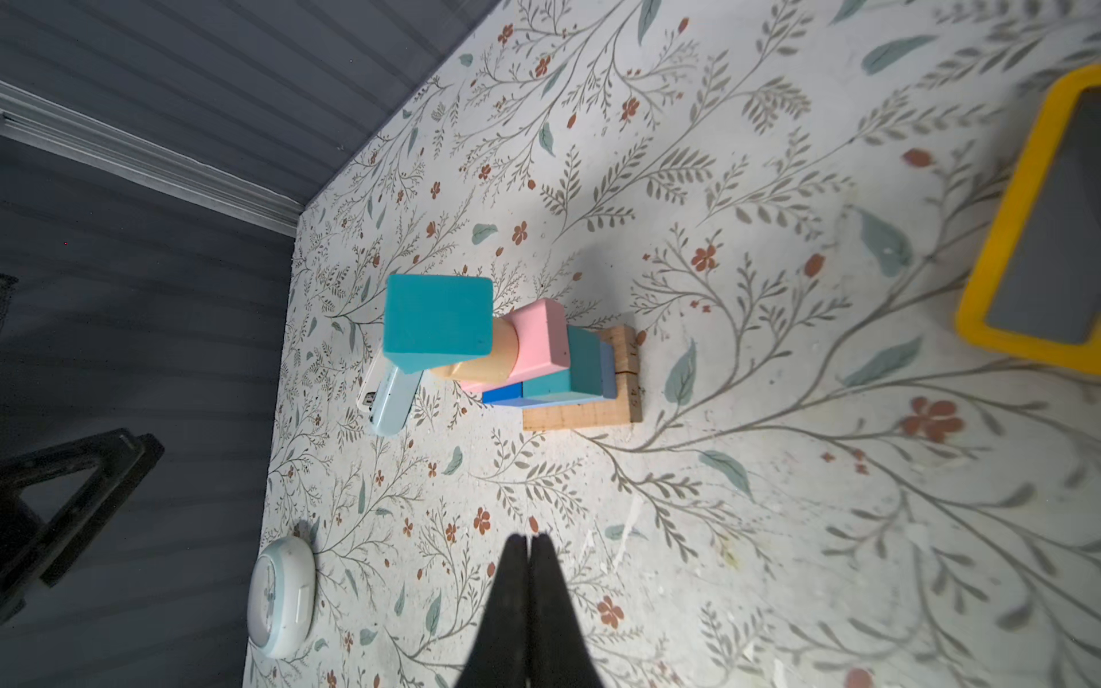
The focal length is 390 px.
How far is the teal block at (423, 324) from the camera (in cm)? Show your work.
Physical size ≈ 3.9 cm
Edges: (384, 323), (492, 326)
Size in pixels = sqrt((492 - 384)^2 + (326 - 323)^2) = 108 px
Depth = focal length * physical size / size in pixels = 390 * 3.9 / 108 = 14.1 cm
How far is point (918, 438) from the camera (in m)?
0.141
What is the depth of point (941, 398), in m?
0.138
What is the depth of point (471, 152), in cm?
36.0
